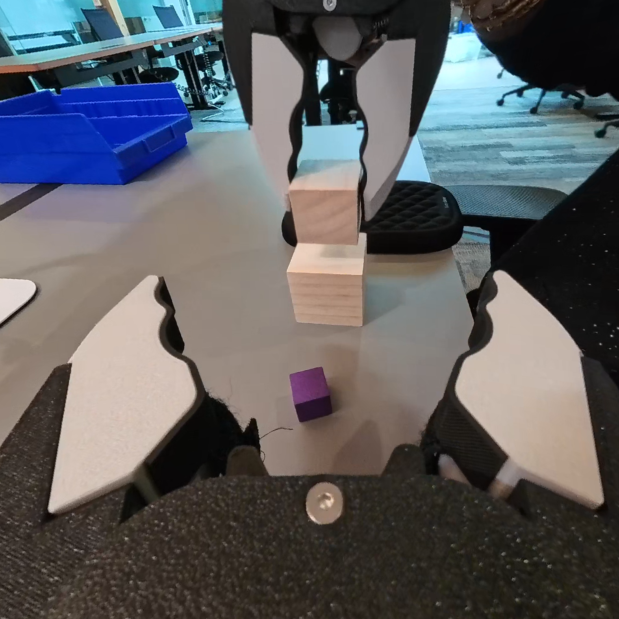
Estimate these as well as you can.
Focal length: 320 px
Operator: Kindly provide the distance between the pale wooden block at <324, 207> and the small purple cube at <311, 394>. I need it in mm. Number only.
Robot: 106
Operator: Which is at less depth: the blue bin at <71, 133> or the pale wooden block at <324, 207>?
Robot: pale wooden block
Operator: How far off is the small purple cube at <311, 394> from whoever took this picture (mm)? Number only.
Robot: 181
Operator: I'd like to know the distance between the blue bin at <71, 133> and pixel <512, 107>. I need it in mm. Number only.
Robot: 3629
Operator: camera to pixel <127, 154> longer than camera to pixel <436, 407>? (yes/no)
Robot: yes
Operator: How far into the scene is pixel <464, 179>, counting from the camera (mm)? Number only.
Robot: 1840
